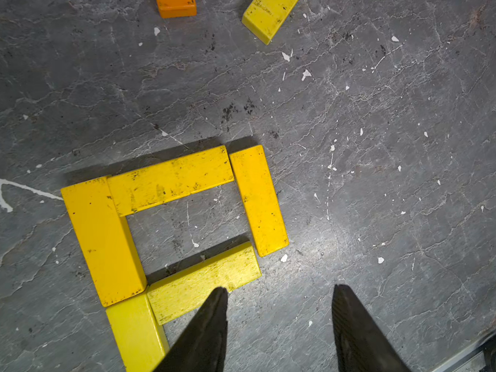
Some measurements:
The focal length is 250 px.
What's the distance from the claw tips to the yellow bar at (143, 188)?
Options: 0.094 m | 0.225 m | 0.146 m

0.146 m

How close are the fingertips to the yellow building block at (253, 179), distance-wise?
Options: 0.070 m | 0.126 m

0.126 m

